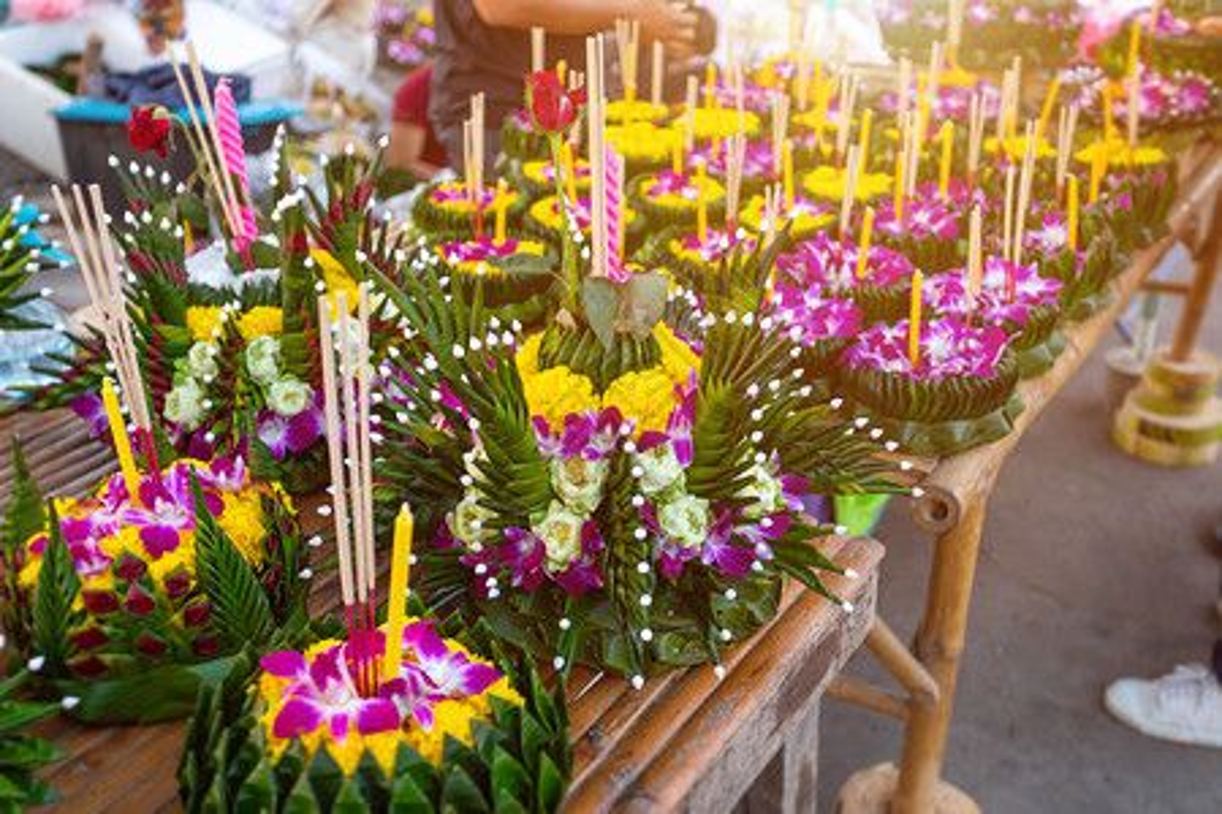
Q1. What depth does the camera see the bundle of incense sticks located at column 351, row 470 at, in cm? Format: JSON
A1. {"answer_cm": 72.2}

Q2. Where along the depth axis is pixel column 816, row 261, counting from the camera, in cm? Format: JSON
A2. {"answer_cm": 133.8}

Q3. From pixel column 943, row 248, how far is the decorative stick located at column 354, row 473, in cm? Format: JSON
A3. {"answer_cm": 83.7}

Q4. What's the z-distance of the flower arrangement located at column 612, row 470 from the camera, in cm? Format: JSON
A4. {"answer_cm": 85.9}

